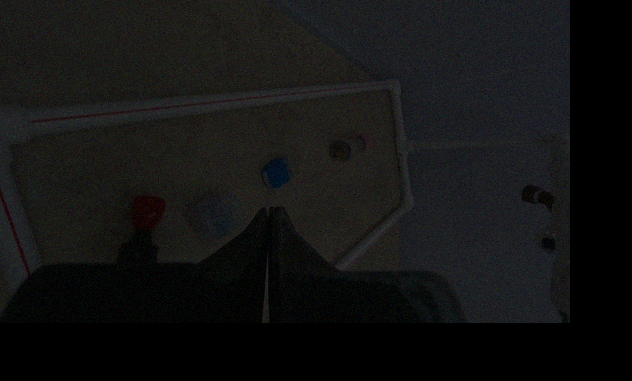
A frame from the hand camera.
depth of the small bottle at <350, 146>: 61.4 cm
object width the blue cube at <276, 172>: 5.4 cm
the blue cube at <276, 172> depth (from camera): 48.5 cm
